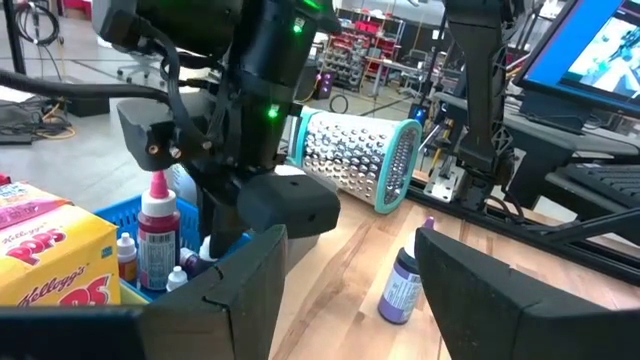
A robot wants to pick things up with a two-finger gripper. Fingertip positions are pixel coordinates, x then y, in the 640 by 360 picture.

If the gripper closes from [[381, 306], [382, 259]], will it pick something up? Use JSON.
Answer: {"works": false, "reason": "slips"}

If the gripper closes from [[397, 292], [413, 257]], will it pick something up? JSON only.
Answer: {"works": true}

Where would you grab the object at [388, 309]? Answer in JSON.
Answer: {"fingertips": [[373, 257], [432, 292]]}

